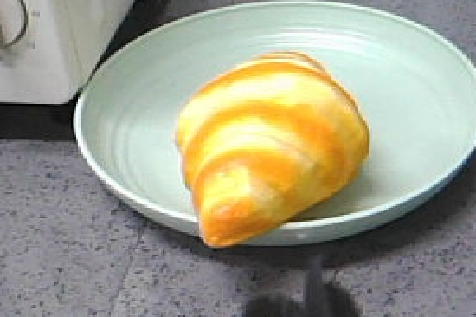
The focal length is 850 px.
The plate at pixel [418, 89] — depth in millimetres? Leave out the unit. 440
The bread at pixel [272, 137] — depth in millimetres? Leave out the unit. 328
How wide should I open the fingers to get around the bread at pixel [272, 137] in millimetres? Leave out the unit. 76
